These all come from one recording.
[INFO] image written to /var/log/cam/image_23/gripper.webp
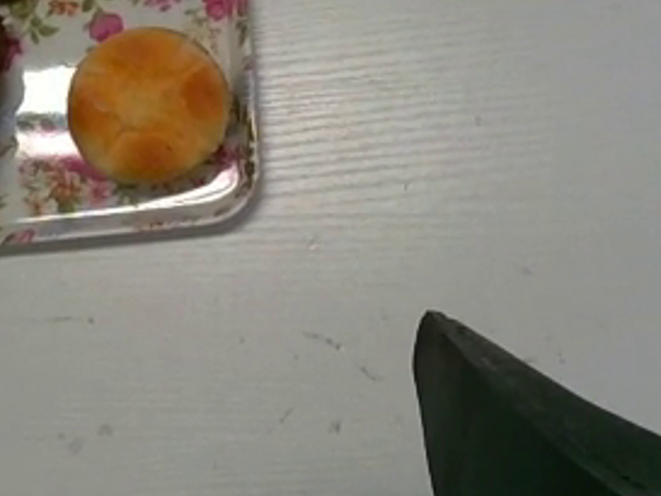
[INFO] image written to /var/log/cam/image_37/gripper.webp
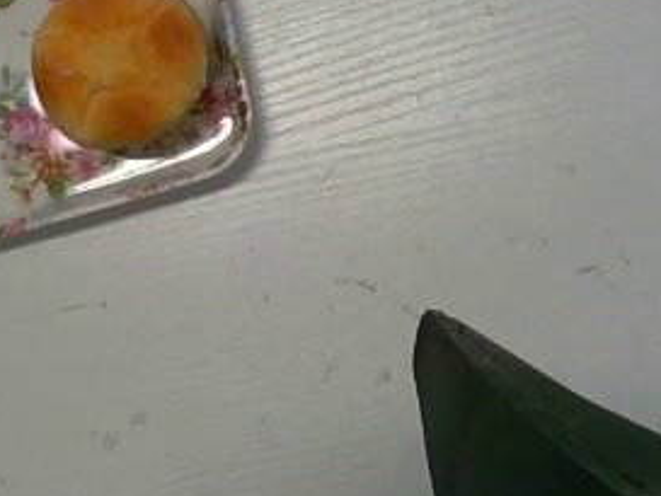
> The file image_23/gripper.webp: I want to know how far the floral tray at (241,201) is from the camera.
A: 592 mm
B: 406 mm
B
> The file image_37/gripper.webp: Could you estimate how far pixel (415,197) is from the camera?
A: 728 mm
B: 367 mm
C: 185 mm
B
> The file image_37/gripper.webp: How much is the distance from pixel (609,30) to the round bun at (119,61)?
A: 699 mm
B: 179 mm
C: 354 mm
B
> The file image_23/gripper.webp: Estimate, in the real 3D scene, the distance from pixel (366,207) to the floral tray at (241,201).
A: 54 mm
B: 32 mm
A
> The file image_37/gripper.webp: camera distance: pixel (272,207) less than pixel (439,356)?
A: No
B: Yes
A
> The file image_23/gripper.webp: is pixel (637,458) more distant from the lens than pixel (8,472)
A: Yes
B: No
B
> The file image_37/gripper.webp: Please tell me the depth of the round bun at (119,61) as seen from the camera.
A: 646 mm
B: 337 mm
B
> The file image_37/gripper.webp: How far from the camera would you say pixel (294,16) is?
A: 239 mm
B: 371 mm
B
